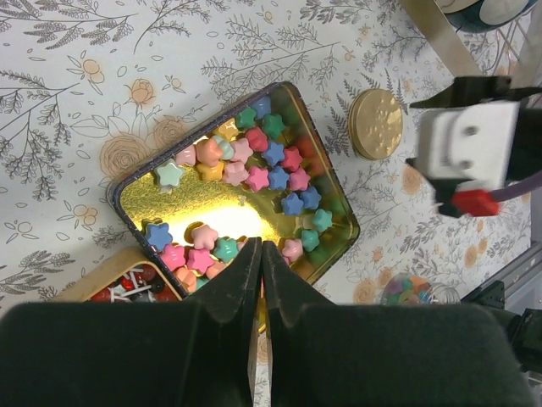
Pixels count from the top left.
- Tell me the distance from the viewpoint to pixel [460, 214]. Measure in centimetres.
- 26.0 centimetres
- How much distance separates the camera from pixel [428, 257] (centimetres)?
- 49.4 centimetres
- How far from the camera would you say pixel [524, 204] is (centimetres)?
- 64.9 centimetres
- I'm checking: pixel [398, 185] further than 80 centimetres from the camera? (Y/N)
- N
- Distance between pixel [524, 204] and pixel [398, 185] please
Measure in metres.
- 0.397 metres
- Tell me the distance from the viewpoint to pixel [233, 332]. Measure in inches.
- 1.7 inches
